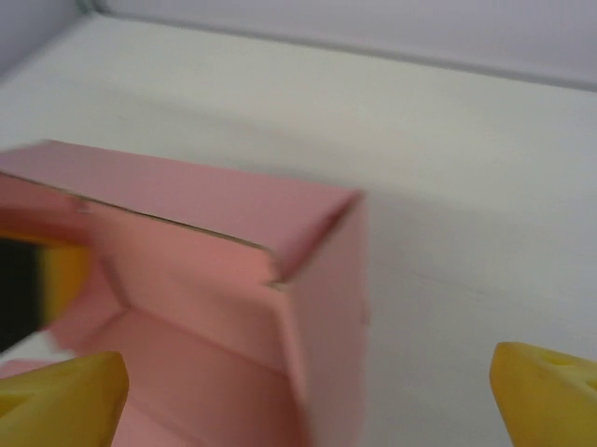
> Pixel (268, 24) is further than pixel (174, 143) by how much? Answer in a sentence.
The depth gap between pixel (174, 143) and the farther pixel (268, 24) is 3.7 inches.
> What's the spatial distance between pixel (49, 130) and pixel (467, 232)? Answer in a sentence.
Taking depth into account, pixel (49, 130) and pixel (467, 232) are 18.1 inches apart.
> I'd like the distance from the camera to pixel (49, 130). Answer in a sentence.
The camera is separated from pixel (49, 130) by 16.5 inches.
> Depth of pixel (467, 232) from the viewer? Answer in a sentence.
From where the picture was taken, pixel (467, 232) is about 11.6 inches away.
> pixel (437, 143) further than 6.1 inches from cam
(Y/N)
Y
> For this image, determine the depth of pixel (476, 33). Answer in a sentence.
The distance from the camera to pixel (476, 33) is 14.9 inches.
